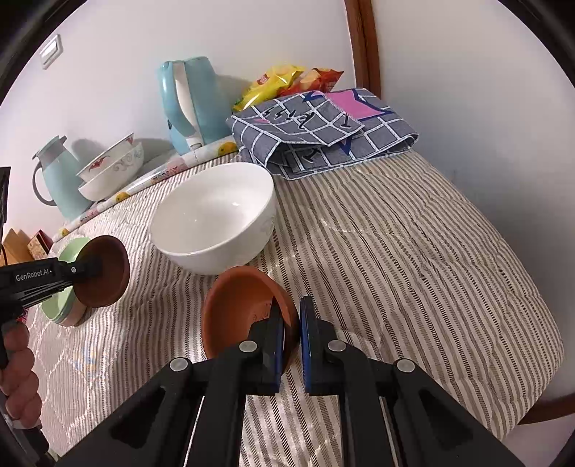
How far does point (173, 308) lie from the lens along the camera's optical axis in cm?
18.7

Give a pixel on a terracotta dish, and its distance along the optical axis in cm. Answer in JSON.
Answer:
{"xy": [241, 307], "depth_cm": 12.7}

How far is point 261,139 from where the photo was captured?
0.264m

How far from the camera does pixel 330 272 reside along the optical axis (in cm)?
18.6

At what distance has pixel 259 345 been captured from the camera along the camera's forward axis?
0.252 feet

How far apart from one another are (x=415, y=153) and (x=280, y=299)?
0.329 meters

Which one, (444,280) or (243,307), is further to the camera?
(444,280)

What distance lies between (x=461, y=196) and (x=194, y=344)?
34.4cm

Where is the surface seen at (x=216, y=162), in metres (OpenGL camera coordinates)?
(-0.128, 0.128, -0.374)

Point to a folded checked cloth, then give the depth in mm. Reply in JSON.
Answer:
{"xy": [324, 129], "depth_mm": 312}

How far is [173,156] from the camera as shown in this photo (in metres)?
0.462

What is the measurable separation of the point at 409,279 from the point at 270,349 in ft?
0.467

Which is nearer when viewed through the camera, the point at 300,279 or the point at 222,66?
the point at 300,279

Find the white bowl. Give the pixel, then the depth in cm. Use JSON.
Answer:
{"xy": [215, 216], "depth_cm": 23.3}

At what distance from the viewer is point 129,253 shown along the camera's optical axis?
25.6 cm

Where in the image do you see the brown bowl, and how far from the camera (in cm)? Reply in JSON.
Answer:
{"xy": [110, 278], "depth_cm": 16.2}

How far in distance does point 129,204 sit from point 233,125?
25.4cm

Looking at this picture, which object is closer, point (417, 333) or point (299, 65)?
point (417, 333)

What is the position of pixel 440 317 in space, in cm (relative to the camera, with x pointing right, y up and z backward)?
(12.1, -6.5, -13.7)

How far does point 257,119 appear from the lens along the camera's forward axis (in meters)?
0.326

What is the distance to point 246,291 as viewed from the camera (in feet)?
0.416

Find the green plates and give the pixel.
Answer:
(58, 307)
